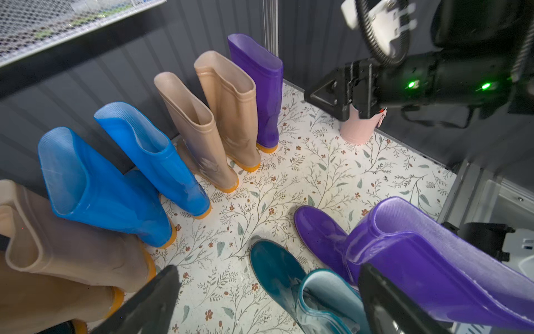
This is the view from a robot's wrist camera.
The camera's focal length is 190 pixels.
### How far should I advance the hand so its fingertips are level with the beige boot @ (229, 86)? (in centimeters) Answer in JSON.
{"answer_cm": 29.9}

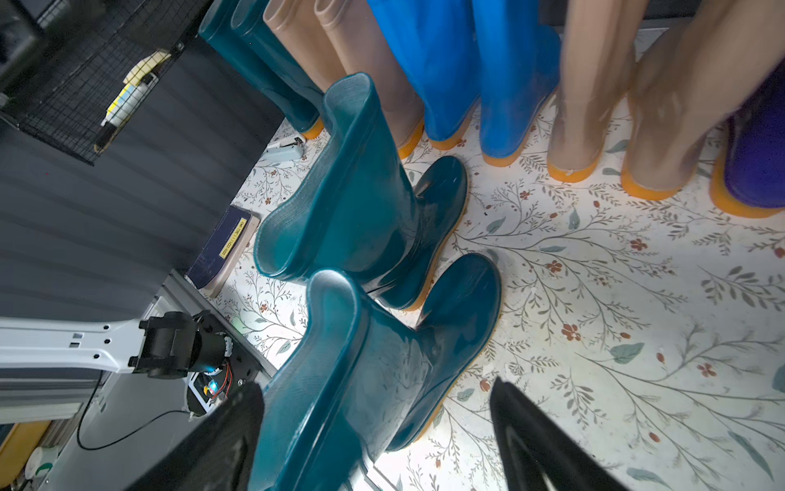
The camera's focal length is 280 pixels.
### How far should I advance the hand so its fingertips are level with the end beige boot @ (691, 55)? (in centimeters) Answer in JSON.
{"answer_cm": 19.3}

